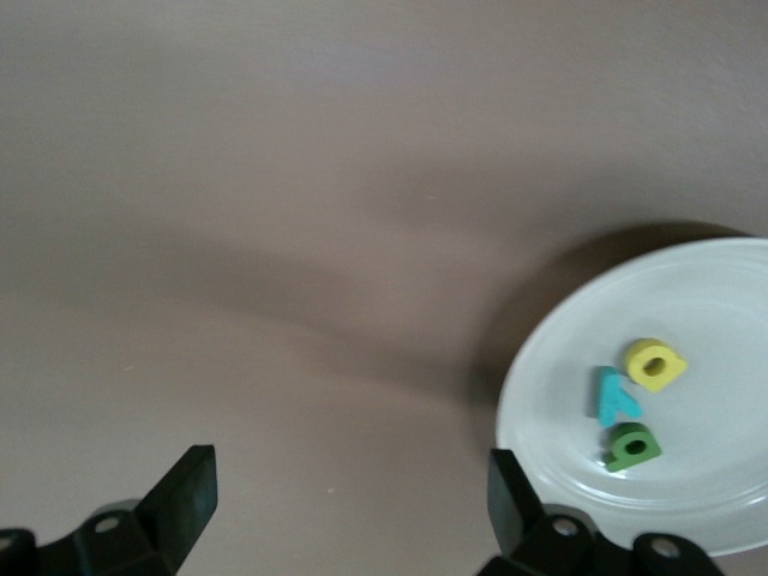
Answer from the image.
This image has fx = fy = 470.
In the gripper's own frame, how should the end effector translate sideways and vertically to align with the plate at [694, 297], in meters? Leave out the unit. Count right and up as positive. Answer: [0.164, 0.048]
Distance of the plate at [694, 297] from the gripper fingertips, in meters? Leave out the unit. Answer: 0.184
